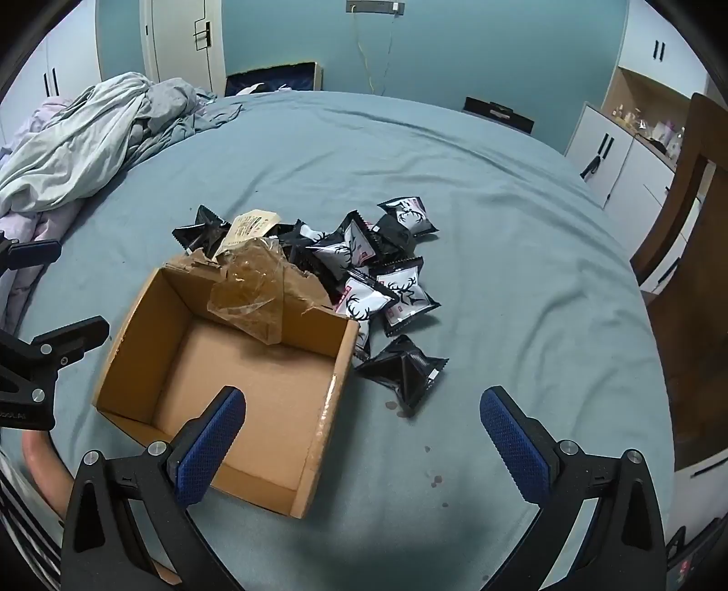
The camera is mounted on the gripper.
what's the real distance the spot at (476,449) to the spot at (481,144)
Roughly 627 mm.
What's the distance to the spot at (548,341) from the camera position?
Roughly 258 mm.
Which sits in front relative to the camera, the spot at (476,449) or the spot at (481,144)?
The spot at (476,449).
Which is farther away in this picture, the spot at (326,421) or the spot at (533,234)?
The spot at (533,234).
